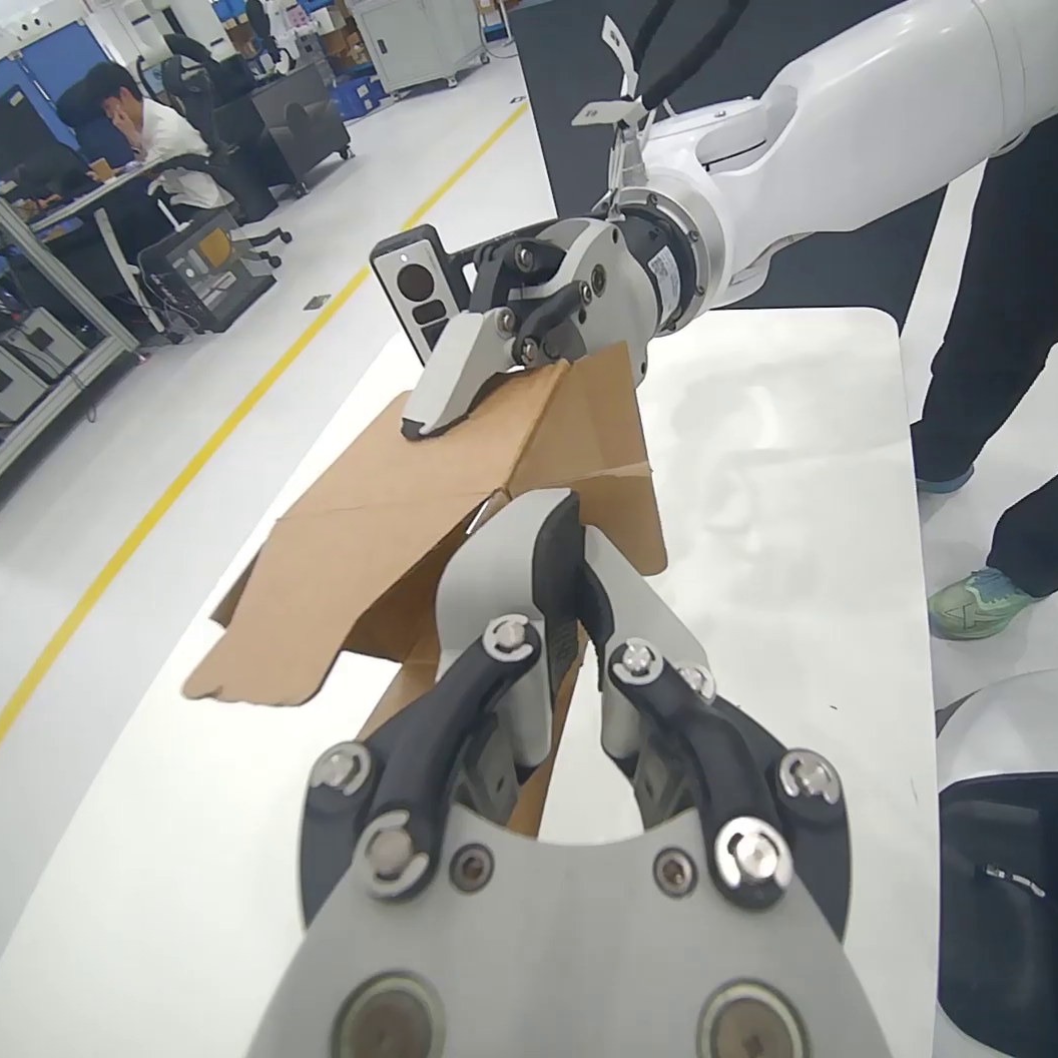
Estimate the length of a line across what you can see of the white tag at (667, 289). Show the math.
True size ≈ 2.7 cm
Edges: (660, 250), (672, 312)
Size in pixels = √((672 - 660)² + (312 - 250)²) = 63 px
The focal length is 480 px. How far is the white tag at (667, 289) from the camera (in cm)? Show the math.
Distance = focal length × true size / size in pixels = 480 × 2.7 / 63 = 20.6 cm
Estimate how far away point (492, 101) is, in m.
3.656
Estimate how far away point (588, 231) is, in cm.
18.1
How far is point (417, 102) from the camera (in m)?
4.267
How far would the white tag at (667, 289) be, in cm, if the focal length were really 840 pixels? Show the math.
Distance = focal length × true size / size in pixels = 840 × 2.7 / 63 = 36.0 cm
